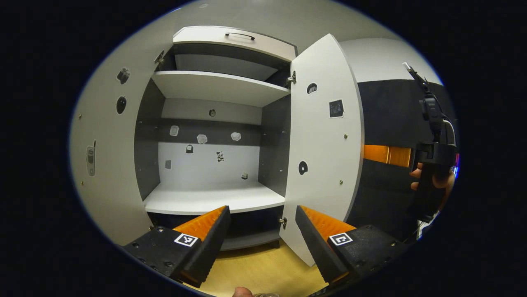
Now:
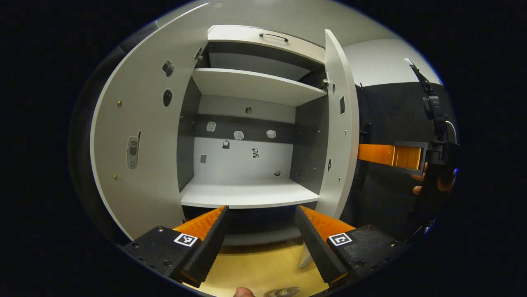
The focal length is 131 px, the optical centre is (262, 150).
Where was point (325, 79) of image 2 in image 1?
[290, 77]
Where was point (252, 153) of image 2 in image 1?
[216, 157]
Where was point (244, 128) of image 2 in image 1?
[208, 132]
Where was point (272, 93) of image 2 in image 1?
[235, 94]
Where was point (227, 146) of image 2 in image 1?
[191, 150]
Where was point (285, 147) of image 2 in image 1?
[252, 150]
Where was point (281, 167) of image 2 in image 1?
[248, 170]
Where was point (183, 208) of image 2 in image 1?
[149, 215]
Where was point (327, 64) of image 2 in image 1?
[295, 61]
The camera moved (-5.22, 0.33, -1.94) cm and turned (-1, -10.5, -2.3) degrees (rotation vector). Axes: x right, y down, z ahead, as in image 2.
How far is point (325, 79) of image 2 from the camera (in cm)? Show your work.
In image 1: (290, 77)
Lens distortion: too large to triangulate
Estimated depth: about 38.7 cm
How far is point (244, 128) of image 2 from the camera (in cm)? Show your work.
In image 1: (208, 132)
Lens distortion: small
With the camera's turn undone = (208, 132) rotated by (1, 10.5, 2.3) degrees = (235, 129)
Shift in x = 235 - 244 = -9 px, too small to triangulate
Estimated depth: about 59.8 cm
